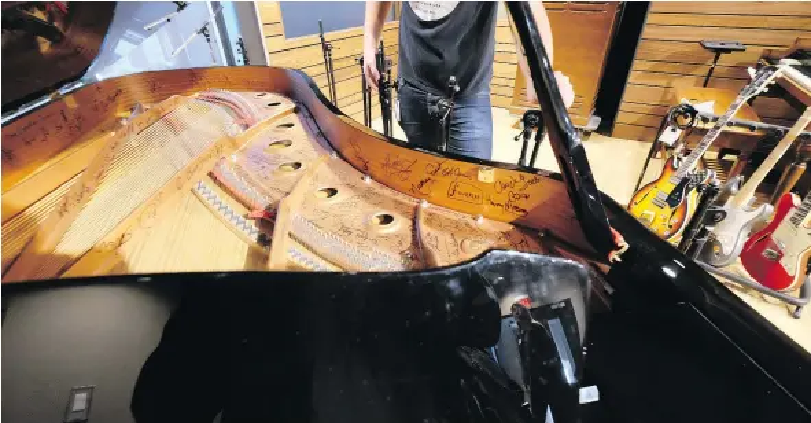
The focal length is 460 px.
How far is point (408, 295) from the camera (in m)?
0.949
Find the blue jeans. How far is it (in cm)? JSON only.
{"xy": [460, 121], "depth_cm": 188.2}
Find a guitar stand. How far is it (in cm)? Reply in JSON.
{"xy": [703, 235], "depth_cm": 202.0}
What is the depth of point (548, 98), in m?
1.053
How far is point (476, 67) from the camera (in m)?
1.762
